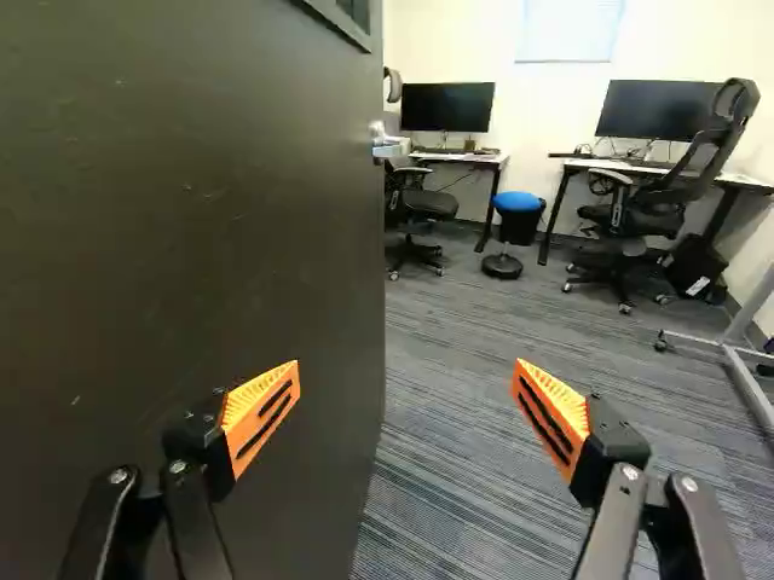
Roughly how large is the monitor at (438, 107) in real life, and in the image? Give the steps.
Real span ≈ 78.0 cm
Edges: (402, 107), (491, 107)
Span in the image = 491 − 402 = 89 px
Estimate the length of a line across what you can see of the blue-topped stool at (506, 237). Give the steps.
Real span ≈ 61.9 cm
Edges: (493, 276), (523, 192)
Span in the image = √((523 − 493)² + (276 − 192)²) = 89 px
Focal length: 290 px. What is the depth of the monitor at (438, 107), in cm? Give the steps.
Distance = focal length × real span / span in the image = 290 × 78.0 / 89 = 254.2 cm
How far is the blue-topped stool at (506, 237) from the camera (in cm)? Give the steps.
Distance = focal length × real span / span in the image = 290 × 61.9 / 89 = 201.7 cm
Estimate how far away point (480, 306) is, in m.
1.902
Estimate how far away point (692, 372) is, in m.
1.413
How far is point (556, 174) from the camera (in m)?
2.569
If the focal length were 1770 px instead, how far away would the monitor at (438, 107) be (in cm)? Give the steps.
Distance = focal length × real span / span in the image = 1770 × 78.0 / 89 = 1551.2 cm
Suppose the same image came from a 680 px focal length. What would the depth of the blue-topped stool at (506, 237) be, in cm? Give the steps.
Distance = focal length × real span / span in the image = 680 × 61.9 / 89 = 472.9 cm
